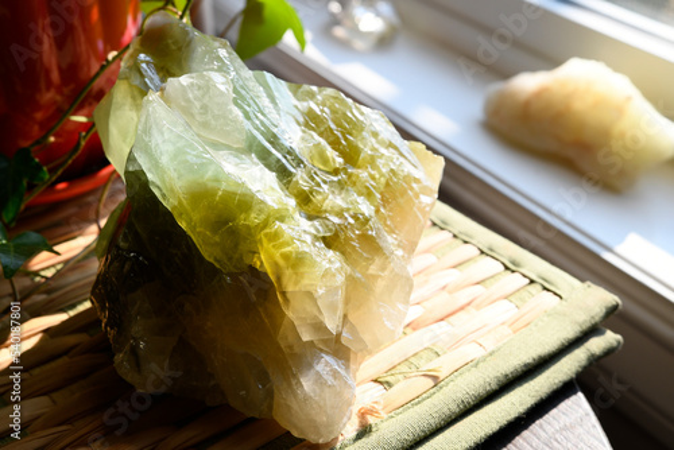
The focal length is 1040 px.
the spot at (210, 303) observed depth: 40.9 cm
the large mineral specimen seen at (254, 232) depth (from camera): 39.8 cm
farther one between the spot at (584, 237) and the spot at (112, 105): the spot at (584, 237)
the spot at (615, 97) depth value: 59.5 cm
